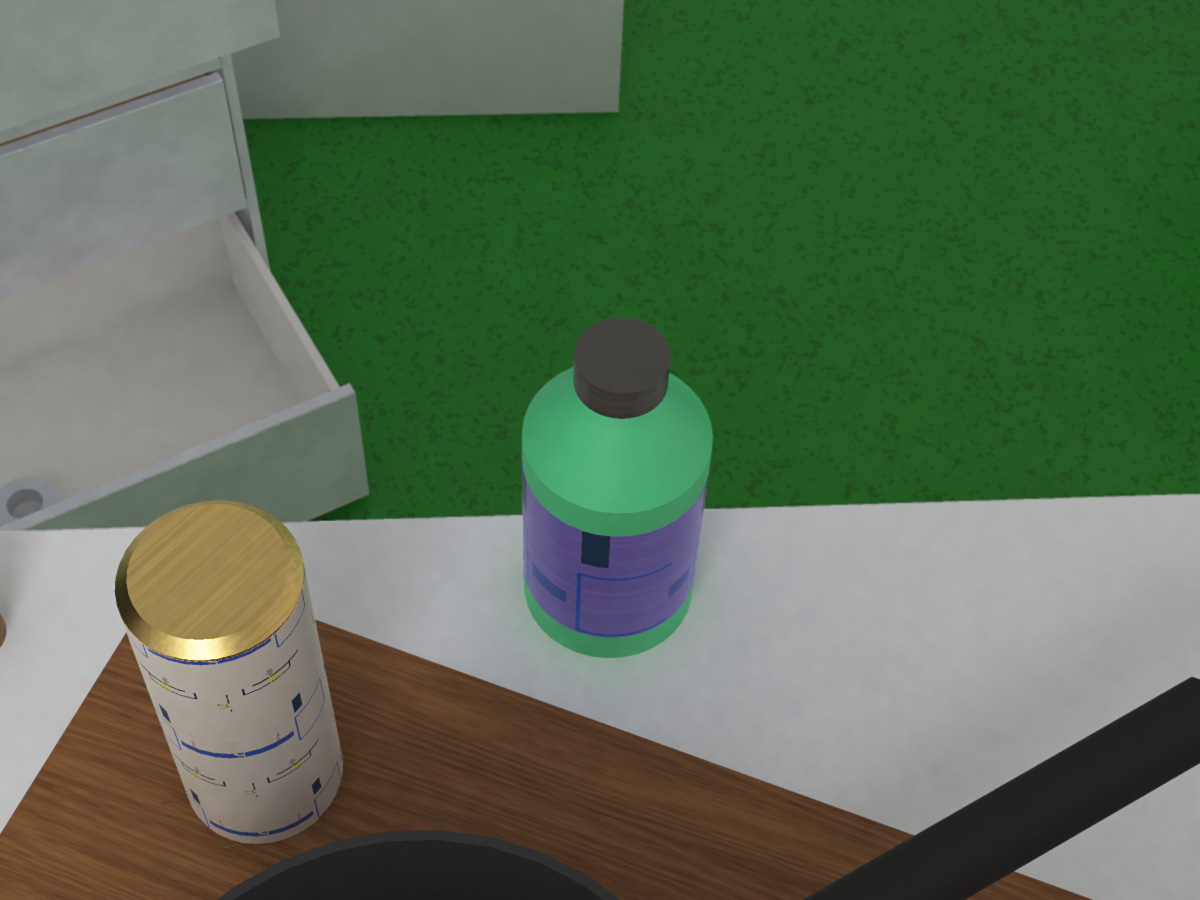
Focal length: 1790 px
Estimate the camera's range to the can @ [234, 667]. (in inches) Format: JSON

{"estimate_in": 19.6}

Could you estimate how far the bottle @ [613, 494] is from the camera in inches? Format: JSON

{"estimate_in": 22.2}

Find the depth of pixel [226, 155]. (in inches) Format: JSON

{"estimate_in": 60.8}

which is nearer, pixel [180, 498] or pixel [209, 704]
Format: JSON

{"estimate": "pixel [209, 704]"}

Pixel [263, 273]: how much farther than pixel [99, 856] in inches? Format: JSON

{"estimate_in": 40.1}

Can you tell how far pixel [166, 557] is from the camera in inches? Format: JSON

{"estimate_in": 19.9}

